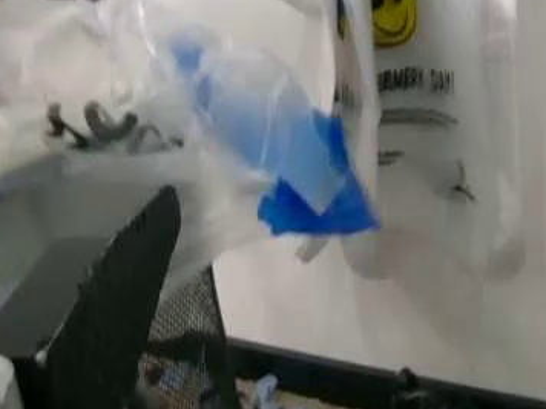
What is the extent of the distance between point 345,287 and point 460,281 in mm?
148

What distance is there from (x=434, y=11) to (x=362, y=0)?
0.196ft

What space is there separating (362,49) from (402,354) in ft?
0.994

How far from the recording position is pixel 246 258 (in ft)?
2.305

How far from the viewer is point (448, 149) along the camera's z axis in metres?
0.429

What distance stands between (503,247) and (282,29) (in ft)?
1.032

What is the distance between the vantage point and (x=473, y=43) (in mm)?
349

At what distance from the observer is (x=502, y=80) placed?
353mm

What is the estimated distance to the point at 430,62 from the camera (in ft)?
1.391

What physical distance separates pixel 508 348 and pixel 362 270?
0.169 m

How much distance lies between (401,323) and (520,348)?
0.134 meters

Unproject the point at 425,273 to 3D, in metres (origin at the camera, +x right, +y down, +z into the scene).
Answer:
(0.168, 0.057, 0.537)

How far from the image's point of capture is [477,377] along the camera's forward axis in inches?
20.84

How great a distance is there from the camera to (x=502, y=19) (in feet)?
1.138

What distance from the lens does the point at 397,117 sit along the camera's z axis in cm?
49.4

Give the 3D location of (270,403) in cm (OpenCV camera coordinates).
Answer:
(-0.3, 20.2, 68.2)

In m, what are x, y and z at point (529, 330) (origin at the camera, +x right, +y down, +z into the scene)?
(0.259, 0.096, 0.479)

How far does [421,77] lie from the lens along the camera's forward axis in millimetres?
449
